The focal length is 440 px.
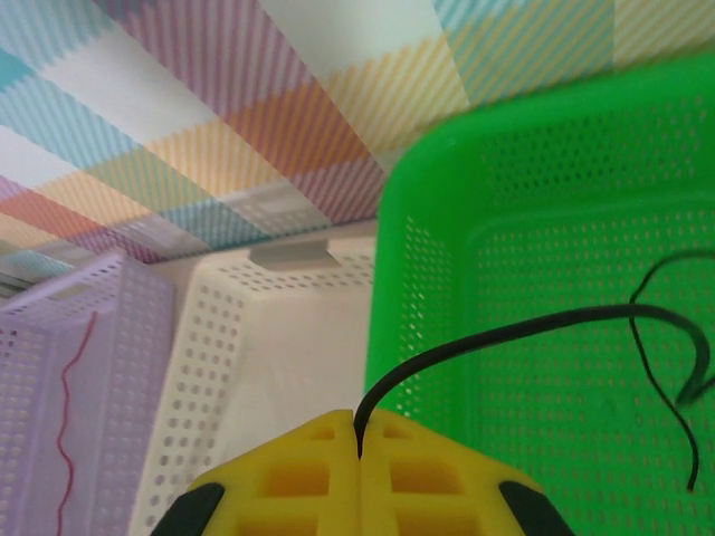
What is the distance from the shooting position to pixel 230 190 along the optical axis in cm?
42.8

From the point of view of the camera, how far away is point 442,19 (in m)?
0.25

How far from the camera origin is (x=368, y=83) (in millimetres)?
293

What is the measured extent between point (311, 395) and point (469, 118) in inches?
10.37

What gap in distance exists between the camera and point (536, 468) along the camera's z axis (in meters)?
0.29

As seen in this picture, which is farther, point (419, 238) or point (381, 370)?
point (419, 238)

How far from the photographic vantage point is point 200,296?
404mm

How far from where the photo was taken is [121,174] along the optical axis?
0.41 meters

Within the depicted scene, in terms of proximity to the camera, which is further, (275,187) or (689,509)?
(275,187)

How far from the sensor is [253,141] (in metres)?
0.36

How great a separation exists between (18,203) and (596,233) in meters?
0.58

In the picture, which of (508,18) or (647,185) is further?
(647,185)

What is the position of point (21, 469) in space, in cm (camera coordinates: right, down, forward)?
(-40.4, 24.5, 53.2)

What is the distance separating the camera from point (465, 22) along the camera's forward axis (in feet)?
0.81

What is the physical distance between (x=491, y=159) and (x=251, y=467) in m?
0.29

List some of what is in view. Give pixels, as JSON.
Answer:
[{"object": "single black cable", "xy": [503, 331]}, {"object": "red wire", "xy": [65, 414]}]

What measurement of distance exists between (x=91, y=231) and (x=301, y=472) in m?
0.56

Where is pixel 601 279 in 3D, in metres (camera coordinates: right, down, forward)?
(0.179, 0.007, 0.314)
